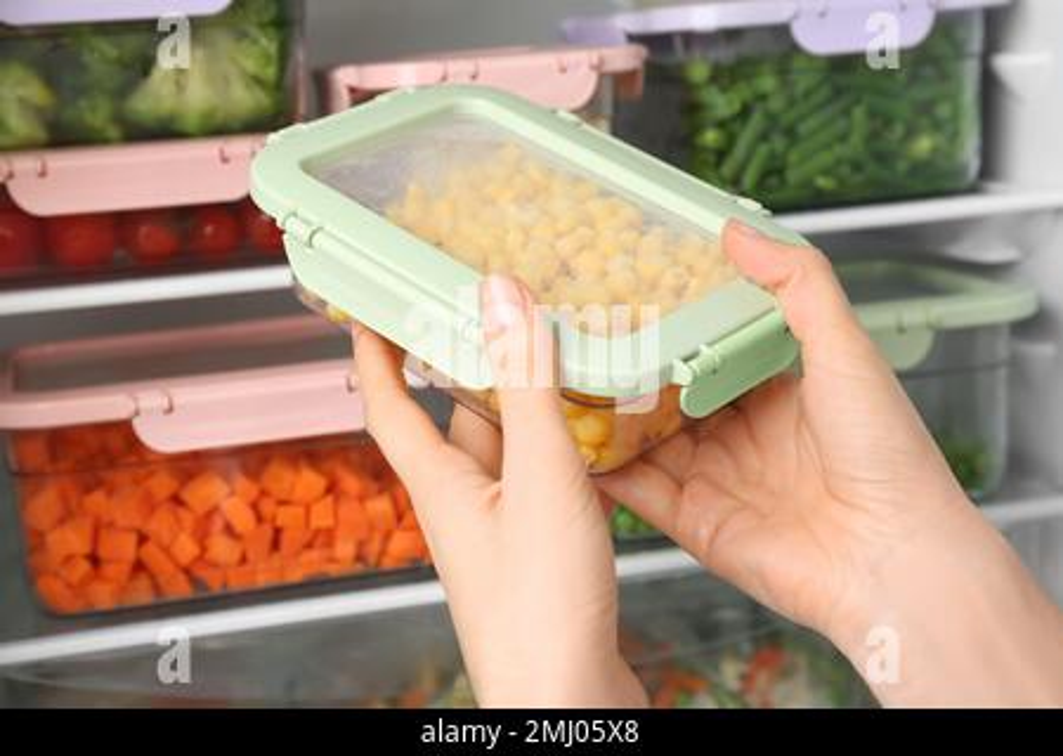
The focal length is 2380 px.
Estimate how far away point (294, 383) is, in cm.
102.3
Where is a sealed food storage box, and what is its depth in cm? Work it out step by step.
Location: (542, 227)
Edges: (263, 152), (792, 360)
Span in the image = √((792 - 263)² + (360 - 152)²) = 568 px
True span ≈ 18.7 cm
Distance from the camera = focal length × true span / span in the image = 2380 × 18.7 / 568 = 78.4 cm
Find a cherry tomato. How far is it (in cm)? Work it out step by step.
Location: (81, 239)
Edges: (46, 237), (116, 242)
Span in the image = √((116 - 46)² + (242 - 237)²) = 70 px
True span ≈ 3.0 cm
Distance from the camera = focal length × true span / span in the image = 2380 × 3.0 / 70 = 102.0 cm
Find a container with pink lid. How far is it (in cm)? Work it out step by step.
Location: (509, 74)
Edges: (322, 79), (641, 76)
Span in the image = √((641 - 322)² + (79 - 76)²) = 319 px
True span ≈ 13.9 cm
Distance from the camera = focal length × true span / span in the image = 2380 × 13.9 / 319 = 103.7 cm
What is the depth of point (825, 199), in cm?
108.7
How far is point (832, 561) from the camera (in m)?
0.803
